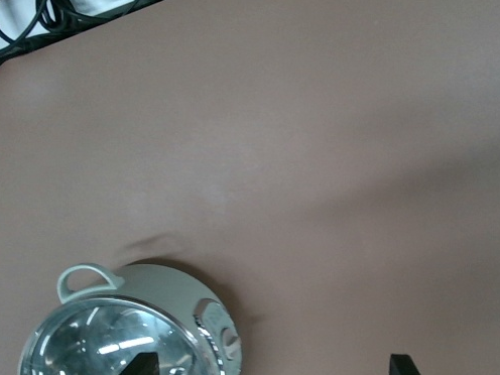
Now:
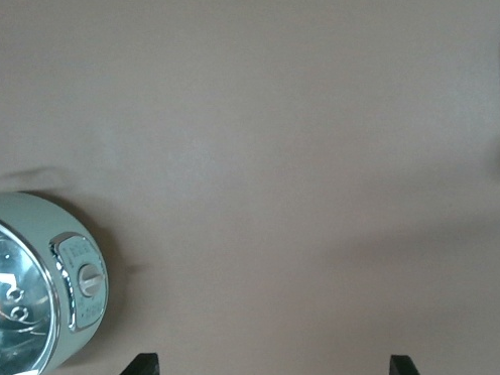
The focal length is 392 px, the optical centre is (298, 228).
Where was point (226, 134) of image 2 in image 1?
[331, 177]
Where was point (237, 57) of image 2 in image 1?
[334, 100]
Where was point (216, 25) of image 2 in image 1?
[309, 71]
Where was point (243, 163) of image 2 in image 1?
[352, 204]
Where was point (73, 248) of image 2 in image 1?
[211, 316]
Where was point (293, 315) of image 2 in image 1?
[417, 343]
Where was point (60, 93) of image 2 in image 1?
[166, 162]
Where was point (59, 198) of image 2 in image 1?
[178, 261]
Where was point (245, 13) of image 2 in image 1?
[337, 54]
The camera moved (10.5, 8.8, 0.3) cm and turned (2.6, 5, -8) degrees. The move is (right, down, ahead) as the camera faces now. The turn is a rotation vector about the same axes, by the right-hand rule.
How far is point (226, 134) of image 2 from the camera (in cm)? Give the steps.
Same point in image 1: (331, 177)
Lens distortion: small
With the camera's turn undone = (331, 177) rotated by (-2.6, -5, 8) degrees = (302, 198)
Shift in x = 302 - 226 = 76 px
Pixels from centre = 302 - 298 = 4 px
Depth = (focal length * move right - pixels from centre * move ahead) / shift = (392 * 10.5 - 4 * 0.3) / 76 = (4116 - 1.2) / 76 = 4114.8 / 76 = 54.1 cm
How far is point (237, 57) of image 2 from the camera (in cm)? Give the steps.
Same point in image 1: (334, 100)
Lens distortion: small
With the camera's turn undone = (334, 100) rotated by (-2.6, -5, 8) degrees = (315, 124)
Shift in x = 315 - 237 = 78 px
Pixels from centre = 315 - 298 = 17 px
Depth = (focal length * move right - pixels from centre * move ahead) / shift = (392 * 10.5 - 17 * 0.3) / 78 = (4116 - 5.1) / 78 = 4110.9 / 78 = 52.7 cm
